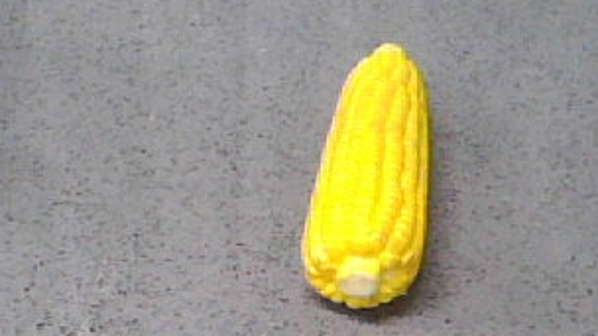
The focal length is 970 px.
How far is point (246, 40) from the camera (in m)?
0.570
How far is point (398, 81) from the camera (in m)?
0.467
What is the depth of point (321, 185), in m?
0.423
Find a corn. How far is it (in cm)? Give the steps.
Pixel: (364, 238)
Opposite edges: (320, 165), (427, 186)
Apparent size = √((427 - 320)² + (186 - 165)²) = 109 px
True size ≈ 4.7 cm
Depth = focal length · true size / apparent size = 970 · 4.7 / 109 = 41.8 cm
